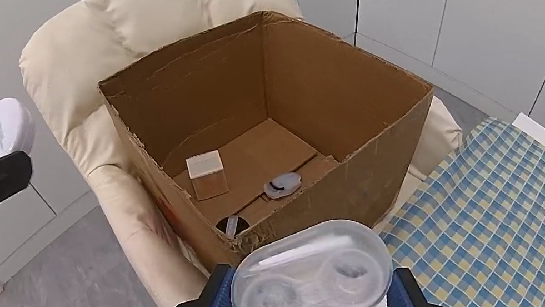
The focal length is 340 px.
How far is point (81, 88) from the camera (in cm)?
40.5
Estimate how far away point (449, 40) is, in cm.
123.5
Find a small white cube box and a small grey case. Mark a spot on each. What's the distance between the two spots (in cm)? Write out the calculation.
Small white cube box: pixel (206, 171), depth ≈ 47.7 cm
Small grey case: pixel (282, 186), depth ≈ 51.4 cm
Difference in the image plane ≈ 10.9 cm
Depth difference = 51.4 − 47.7 = 3.7 cm
Total distance = √(difference in the image plane² + depth difference²) = √(10.9² + 3.7²) = 11.5 cm
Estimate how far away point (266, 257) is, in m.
0.120
